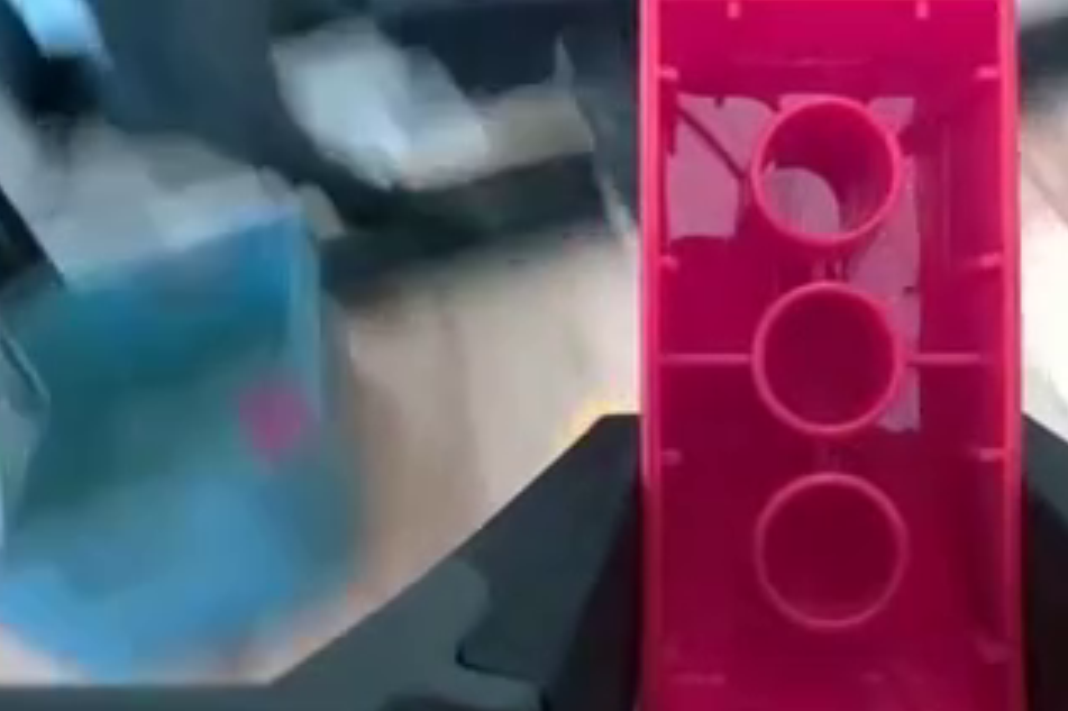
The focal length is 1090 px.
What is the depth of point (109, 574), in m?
0.359
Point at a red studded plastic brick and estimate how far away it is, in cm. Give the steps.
Pixel: (830, 422)
Edges: (645, 368), (1015, 368)
Apparent size = 1015 − 645 = 370 px
True size ≈ 3.1 cm
Distance = focal length × true size ÷ apparent size = 1090 × 3.1 ÷ 370 = 9.1 cm
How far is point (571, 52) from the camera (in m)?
0.225
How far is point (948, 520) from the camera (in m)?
0.097
